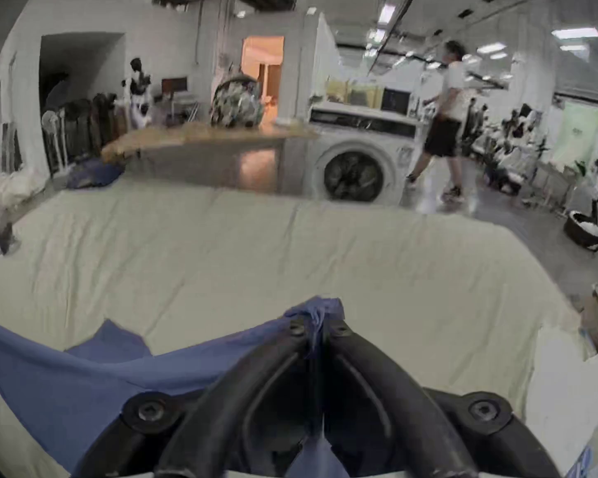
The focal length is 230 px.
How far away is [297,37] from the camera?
14.228 feet

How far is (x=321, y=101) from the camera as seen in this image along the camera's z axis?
5.374 meters

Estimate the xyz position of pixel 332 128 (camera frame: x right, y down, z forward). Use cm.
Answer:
(16.9, -56.9, 110.6)

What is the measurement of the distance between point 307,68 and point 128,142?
5.622 m

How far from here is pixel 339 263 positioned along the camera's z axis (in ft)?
1.749

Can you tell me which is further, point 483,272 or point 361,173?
point 361,173

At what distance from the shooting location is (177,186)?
2.742ft

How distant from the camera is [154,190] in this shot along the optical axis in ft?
2.576

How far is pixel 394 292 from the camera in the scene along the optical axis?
461mm

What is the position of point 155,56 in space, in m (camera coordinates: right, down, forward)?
(-3.275, -3.837, 3.440)

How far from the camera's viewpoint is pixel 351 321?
40.6cm

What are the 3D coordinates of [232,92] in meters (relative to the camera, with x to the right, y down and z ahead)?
(-0.336, -0.698, 0.963)

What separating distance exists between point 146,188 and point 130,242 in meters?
0.376

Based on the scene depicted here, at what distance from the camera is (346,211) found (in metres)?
0.739

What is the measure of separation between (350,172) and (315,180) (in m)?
0.209

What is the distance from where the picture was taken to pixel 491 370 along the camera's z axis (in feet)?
0.938

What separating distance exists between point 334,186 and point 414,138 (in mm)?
532

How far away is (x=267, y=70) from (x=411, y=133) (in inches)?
225.19

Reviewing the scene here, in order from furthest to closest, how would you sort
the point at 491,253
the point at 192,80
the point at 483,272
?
the point at 192,80
the point at 491,253
the point at 483,272

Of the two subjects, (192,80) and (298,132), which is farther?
(192,80)

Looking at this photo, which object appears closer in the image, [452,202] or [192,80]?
[452,202]

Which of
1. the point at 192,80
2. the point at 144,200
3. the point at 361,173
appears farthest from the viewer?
the point at 192,80

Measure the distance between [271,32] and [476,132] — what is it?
6.042 m
